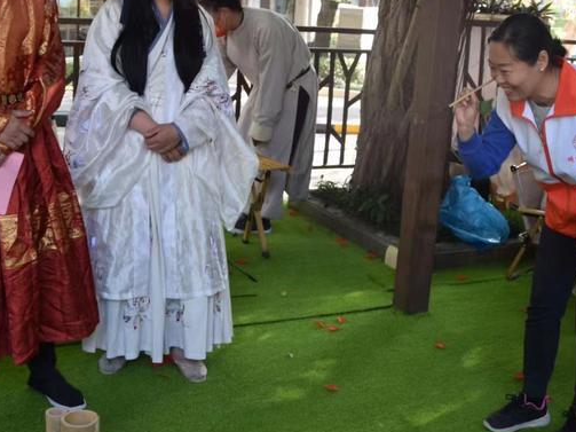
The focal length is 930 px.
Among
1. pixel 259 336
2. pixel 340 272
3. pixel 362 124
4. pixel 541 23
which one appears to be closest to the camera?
pixel 541 23

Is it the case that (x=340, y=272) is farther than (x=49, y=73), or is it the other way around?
(x=340, y=272)

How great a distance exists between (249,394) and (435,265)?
1.88 metres

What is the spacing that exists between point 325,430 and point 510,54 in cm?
137

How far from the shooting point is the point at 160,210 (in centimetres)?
326

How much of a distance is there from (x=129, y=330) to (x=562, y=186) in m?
1.58

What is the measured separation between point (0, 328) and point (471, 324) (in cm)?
217

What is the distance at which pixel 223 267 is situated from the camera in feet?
11.3

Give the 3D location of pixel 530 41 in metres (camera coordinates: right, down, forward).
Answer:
(0.69, -0.49, 2.62)

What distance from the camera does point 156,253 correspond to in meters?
3.28

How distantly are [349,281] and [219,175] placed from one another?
147 cm

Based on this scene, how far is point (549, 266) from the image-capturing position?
2.97m

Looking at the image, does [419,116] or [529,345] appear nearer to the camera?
[529,345]

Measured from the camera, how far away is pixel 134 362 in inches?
140

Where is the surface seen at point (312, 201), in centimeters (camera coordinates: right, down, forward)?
(15, -10, 591)

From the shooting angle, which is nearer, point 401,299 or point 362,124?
point 401,299

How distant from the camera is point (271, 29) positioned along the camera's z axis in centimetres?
509

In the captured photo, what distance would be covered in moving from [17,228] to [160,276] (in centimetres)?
68

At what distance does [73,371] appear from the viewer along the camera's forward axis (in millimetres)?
3452

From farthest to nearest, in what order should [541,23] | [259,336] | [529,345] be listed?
1. [259,336]
2. [529,345]
3. [541,23]

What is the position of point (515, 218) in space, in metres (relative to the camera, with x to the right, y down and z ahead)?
(1.34, 0.01, 5.49)

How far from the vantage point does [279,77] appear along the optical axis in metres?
5.12

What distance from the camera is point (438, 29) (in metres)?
3.92
